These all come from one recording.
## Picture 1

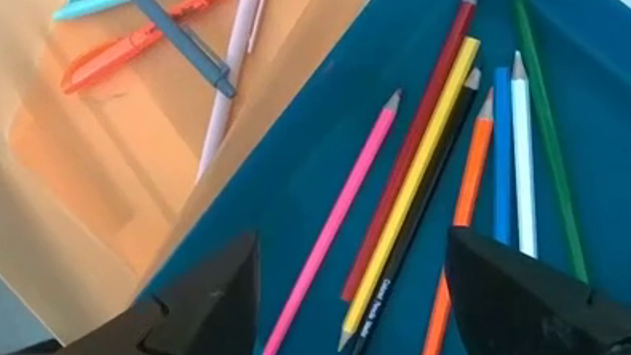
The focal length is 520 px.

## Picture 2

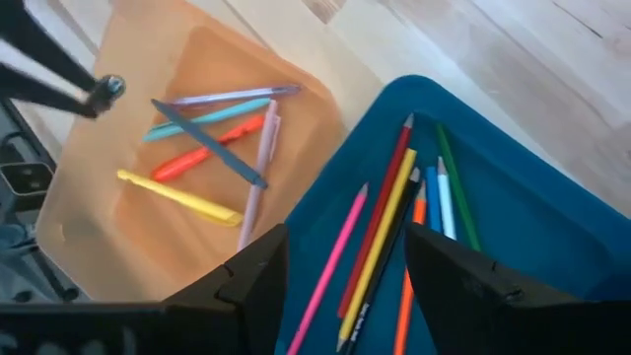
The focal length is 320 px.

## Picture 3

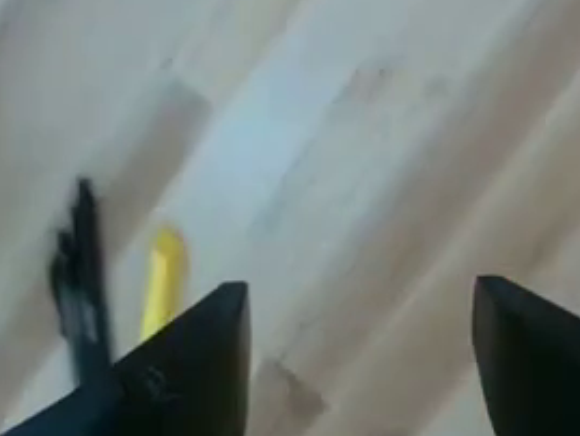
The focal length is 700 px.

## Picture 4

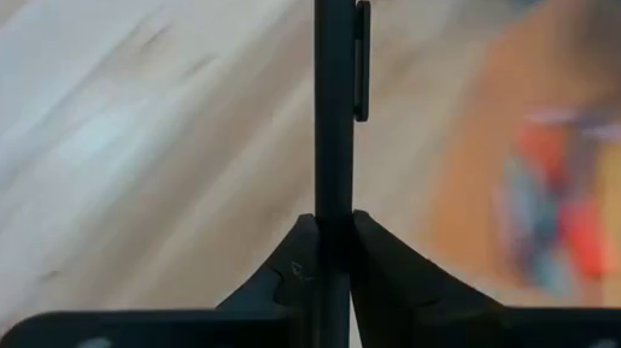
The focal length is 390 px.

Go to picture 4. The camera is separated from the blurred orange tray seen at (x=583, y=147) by 28 cm.
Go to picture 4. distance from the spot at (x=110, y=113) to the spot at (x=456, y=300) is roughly 18 cm
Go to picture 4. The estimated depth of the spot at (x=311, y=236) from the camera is 9 cm.
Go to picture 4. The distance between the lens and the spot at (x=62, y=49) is 18 cm.
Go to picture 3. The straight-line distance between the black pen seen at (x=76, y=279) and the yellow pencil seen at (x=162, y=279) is 5 cm.
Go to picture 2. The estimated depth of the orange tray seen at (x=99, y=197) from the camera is 34 cm.
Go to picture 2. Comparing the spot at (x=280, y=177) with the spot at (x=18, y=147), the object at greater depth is the spot at (x=18, y=147).
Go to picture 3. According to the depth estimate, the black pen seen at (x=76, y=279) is 36 cm from the camera.
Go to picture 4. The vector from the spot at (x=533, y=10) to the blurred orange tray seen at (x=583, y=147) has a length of 10 cm.
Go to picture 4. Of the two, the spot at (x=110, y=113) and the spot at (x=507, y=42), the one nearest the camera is the spot at (x=110, y=113).
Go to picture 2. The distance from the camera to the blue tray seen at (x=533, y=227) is 22 cm.
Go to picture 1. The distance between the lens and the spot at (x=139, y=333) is 6 cm.
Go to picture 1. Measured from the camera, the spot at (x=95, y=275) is 35 cm away.
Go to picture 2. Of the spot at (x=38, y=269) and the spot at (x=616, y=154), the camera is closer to the spot at (x=616, y=154).
